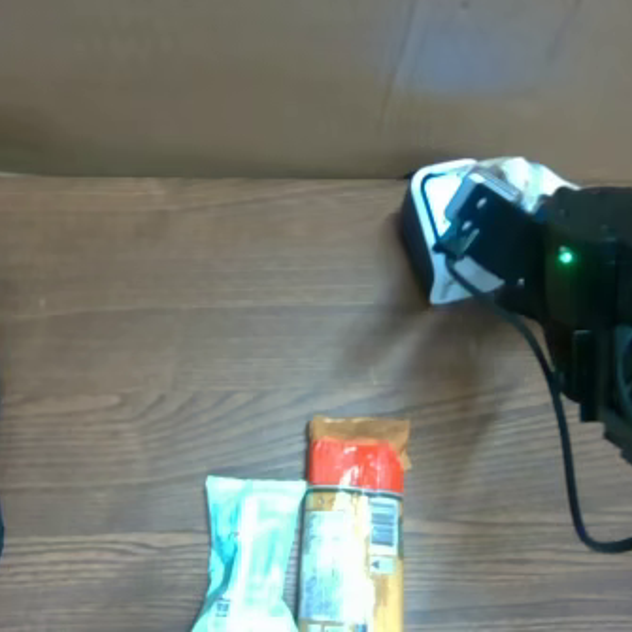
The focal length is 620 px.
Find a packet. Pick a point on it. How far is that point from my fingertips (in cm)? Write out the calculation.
Where the fingertips would meet: at (312, 511), depth ≈ 9.5 cm
Packet: at (353, 549), depth ≈ 49.7 cm
Forward = object depth − fingertip depth = 49.7 − 9.5 = 40.2 cm
Right of the fingertips ≈ 3.0 cm
Down from the fingertips ≈ 17.4 cm
Distance = √(forward² + right² + down²) = √(40.2² + 3.0² + 17.4²) = 43.9 cm
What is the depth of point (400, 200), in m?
0.71
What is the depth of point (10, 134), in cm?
64.3
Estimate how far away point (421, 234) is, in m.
0.61
